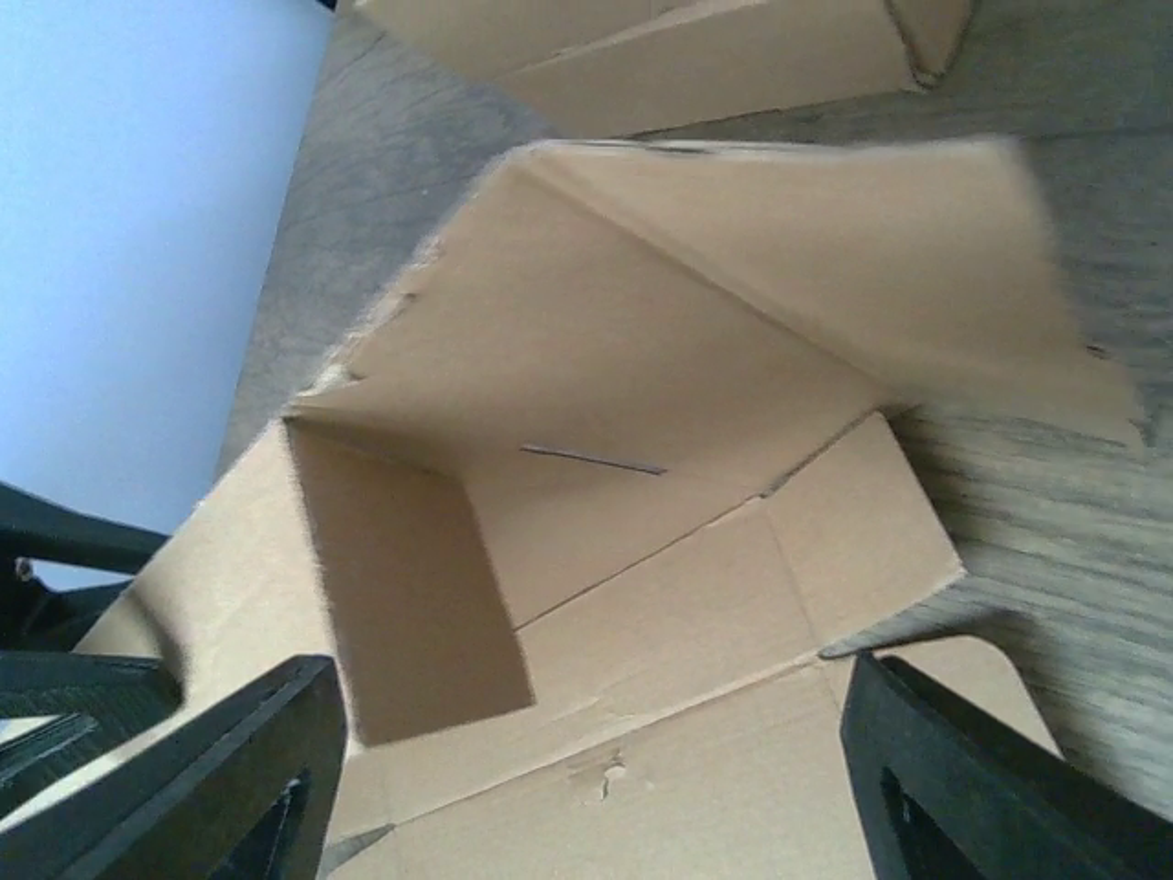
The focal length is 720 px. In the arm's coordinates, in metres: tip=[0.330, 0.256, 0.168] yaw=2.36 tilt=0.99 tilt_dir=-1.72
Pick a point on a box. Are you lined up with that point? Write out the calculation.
Box: at (576, 508)
Spot straight below the gripper: (955, 680)
Gap right in the picture ≈ -0.080 m
Gap up in the picture ≈ 0.050 m
Picture right, in the arm's axes = (cos(yaw), sin(yaw)) = (cos(2.36), sin(2.36)) = (-0.710, 0.704)
Picture up, in the arm's axes = (-sin(yaw), cos(yaw)) = (-0.704, -0.710)
Move = gap right × picture right + gap up × picture up = -0.080 × (-0.710, 0.704) + 0.050 × (-0.704, -0.710) = (0.022, -0.092) m
Target = tip + move = (0.330, 0.256) + (0.022, -0.092) = (0.352, 0.164) m
Length of the move = √(0.022² + (-0.092)²) = 0.095 m
Lined up (within 0.02 m)? 0.095 ≥ 0.02, so no
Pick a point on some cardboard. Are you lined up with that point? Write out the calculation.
Cardboard: at (609, 65)
Spot straight below the gripper: (955, 680)
Gap right in the picture ≈ -0.081 m
Gap up in the picture ≈ 0.235 m
Picture right, in the arm's axes = (cos(yaw), sin(yaw)) = (cos(2.36), sin(2.36)) = (-0.710, 0.704)
Picture up, in the arm's axes = (-sin(yaw), cos(yaw)) = (-0.704, -0.710)
Move = gap right × picture right + gap up × picture up = -0.081 × (-0.710, 0.704) + 0.235 × (-0.704, -0.710) = (-0.108, -0.224) m
Target = tip + move = (0.330, 0.256) + (-0.108, -0.224) = (0.222, 0.032) m
Length of the move = √((-0.108)² + (-0.224)²) = 0.249 m
Lined up (within 0.02 m)? 0.249 ≥ 0.02, so no
